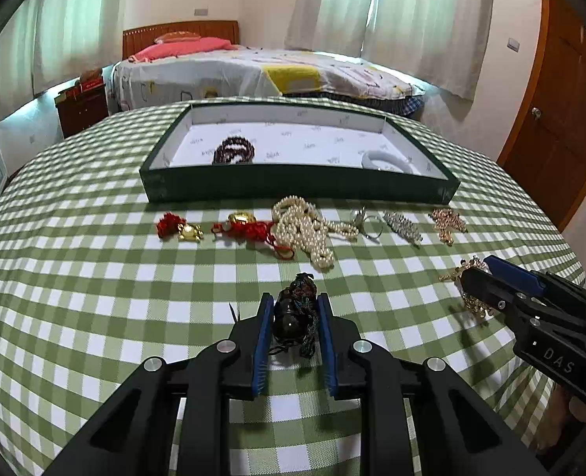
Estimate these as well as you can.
**Of the two, point (x=118, y=115) and point (x=462, y=102), which one is farther back? Tell me briefly.**
Point (x=462, y=102) sits farther back.

**Need depth of point (x=344, y=39) from the camera. I need it in millimetres. Tell me briefly.**
It's 1393 mm away.

**Need the closer of point (x=479, y=105) and point (x=484, y=349) to the camera. Tell me briefly.**
Point (x=484, y=349) is in front.

**Camera distance of point (x=147, y=304)? I need it in millimetres. Tell me briefly.**
It's about 129 mm away.

